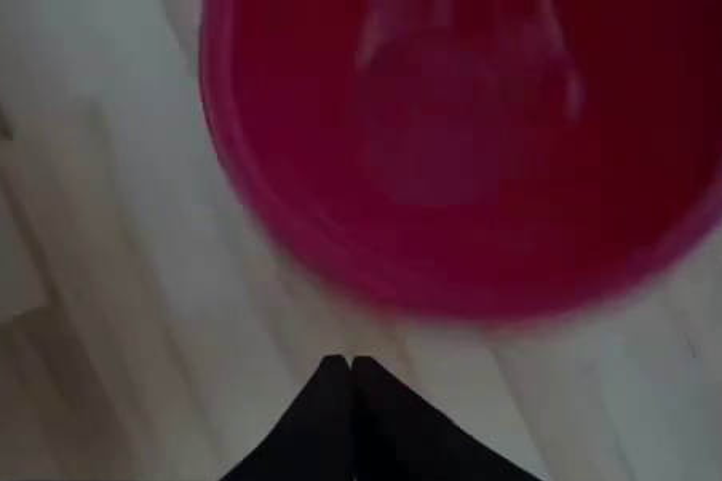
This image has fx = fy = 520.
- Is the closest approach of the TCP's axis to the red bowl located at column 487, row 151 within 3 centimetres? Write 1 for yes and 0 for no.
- 0
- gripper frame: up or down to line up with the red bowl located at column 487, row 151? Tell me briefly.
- You'd move up.
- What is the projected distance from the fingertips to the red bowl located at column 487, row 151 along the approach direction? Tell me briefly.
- Roughly 5.1 centimetres.
